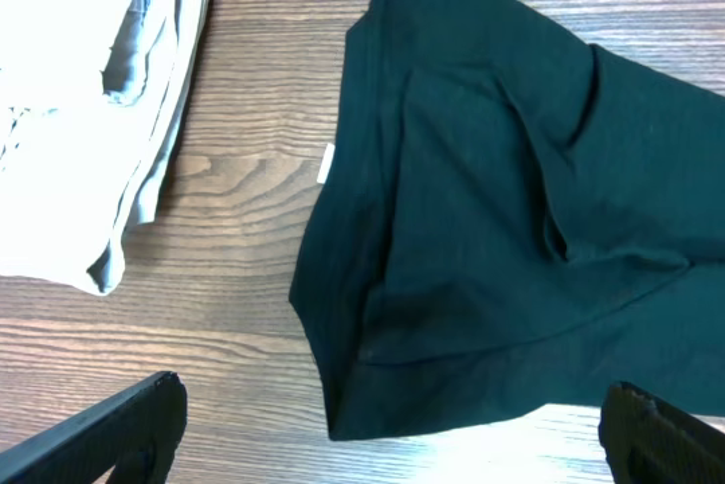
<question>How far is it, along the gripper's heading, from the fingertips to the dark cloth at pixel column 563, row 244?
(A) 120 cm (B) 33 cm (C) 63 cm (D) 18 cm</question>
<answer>D</answer>
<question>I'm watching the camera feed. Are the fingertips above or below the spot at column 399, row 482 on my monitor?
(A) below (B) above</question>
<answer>B</answer>
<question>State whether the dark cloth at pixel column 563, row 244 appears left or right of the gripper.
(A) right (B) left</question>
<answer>A</answer>
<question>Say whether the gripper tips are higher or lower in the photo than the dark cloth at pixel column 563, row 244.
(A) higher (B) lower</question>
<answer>B</answer>
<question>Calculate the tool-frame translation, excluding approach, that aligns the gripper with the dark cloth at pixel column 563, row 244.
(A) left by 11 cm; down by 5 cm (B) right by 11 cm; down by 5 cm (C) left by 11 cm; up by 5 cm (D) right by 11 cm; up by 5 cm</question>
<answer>B</answer>
